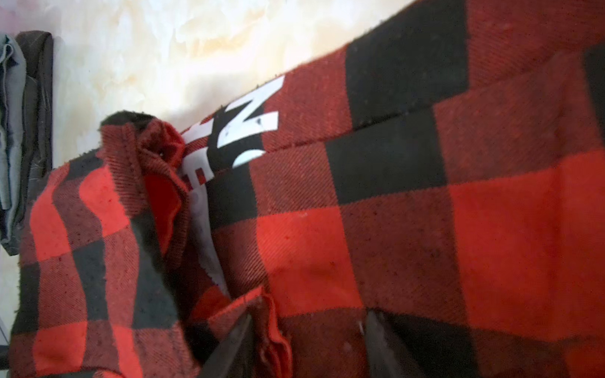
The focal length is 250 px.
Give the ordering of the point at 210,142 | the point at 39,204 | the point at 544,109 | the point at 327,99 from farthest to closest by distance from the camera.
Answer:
the point at 39,204 > the point at 210,142 > the point at 327,99 > the point at 544,109

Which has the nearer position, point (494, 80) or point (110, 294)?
point (494, 80)

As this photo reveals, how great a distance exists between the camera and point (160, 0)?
17.6cm

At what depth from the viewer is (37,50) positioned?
279 millimetres

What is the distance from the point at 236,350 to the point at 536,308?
0.085m

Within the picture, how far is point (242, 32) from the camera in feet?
0.447

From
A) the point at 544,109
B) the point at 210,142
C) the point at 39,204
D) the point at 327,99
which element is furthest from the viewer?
the point at 39,204

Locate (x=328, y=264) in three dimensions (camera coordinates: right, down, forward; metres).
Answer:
(0.010, 0.026, 0.093)

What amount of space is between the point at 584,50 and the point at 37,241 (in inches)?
10.18

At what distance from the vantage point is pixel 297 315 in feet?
0.320

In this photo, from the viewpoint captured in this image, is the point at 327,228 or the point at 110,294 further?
the point at 110,294

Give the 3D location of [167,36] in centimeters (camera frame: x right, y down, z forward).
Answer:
(-9.3, -9.9, 17.3)

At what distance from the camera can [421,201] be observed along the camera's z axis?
3.08 inches

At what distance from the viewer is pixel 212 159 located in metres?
0.113

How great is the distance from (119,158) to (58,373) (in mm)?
132

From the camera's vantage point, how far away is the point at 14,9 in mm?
364

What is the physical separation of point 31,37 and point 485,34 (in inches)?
16.69

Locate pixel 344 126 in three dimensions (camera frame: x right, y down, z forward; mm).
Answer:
(15, -21, 87)

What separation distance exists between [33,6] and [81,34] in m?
0.164

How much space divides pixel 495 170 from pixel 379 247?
0.131 ft

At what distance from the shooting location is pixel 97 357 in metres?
0.132

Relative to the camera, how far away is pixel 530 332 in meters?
0.069

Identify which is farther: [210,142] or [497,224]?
[210,142]
